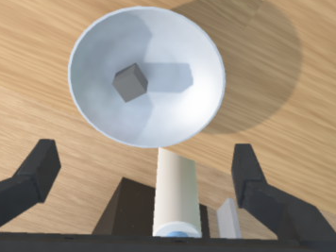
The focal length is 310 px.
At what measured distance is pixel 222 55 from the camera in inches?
15.49

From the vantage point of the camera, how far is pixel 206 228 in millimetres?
1652

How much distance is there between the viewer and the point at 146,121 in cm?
43.6

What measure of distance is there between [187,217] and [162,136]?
0.207 metres

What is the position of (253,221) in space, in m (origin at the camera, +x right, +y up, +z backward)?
(0.509, -0.567, -1.859)

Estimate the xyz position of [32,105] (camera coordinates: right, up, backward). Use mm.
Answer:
(-619, 95, -1421)

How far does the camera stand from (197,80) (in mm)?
402

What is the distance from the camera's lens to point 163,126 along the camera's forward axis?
0.433 m

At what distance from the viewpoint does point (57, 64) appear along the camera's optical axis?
0.405 metres

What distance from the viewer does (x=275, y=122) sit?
45.1cm

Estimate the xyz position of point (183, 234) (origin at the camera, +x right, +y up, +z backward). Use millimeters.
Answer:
(28, -194, -562)

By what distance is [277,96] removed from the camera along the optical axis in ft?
1.400

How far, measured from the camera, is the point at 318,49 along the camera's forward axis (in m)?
0.387
